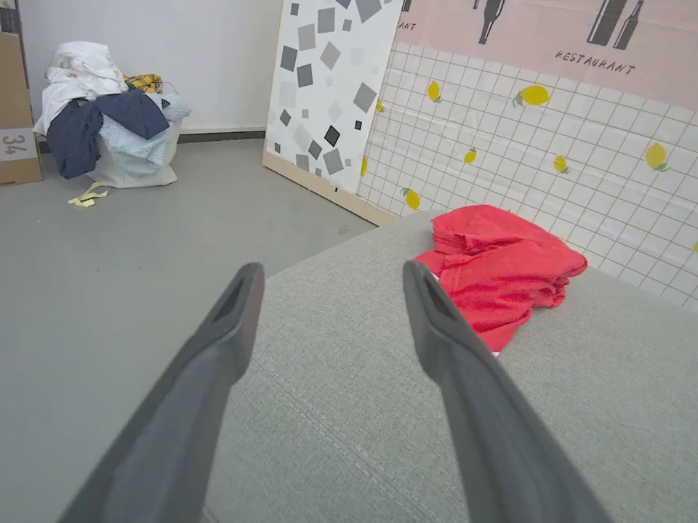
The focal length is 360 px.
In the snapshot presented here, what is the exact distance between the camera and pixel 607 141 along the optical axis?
0.92 metres

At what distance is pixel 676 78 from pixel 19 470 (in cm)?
145.5

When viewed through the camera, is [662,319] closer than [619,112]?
Yes

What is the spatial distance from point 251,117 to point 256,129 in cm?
8.1

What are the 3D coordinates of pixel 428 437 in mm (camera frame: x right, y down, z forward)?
(56, 125, 263)

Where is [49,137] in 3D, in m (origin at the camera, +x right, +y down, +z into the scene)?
(-0.953, -0.396, 1.032)

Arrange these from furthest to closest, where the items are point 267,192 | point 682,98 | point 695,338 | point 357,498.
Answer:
point 267,192 > point 682,98 > point 695,338 > point 357,498

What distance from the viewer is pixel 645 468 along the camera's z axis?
0.27 metres

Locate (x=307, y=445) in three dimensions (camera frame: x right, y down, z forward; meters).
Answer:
(-0.030, 0.131, 0.256)

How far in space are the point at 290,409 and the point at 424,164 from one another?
1091 mm

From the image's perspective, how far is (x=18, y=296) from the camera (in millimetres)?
739

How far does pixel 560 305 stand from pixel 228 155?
1701mm

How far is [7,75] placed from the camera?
3.069 ft

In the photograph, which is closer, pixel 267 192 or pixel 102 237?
pixel 102 237

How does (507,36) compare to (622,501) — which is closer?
(622,501)

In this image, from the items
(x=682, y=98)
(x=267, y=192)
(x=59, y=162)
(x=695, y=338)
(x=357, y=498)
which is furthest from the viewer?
(x=267, y=192)

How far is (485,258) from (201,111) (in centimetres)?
180.6

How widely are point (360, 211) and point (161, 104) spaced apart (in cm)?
80.8

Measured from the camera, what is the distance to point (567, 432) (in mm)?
281

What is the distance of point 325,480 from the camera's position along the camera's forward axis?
0.24 meters

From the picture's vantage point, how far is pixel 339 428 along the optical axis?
0.870 feet

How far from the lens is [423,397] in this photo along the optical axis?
0.28 metres

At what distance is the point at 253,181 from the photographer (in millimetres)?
1559
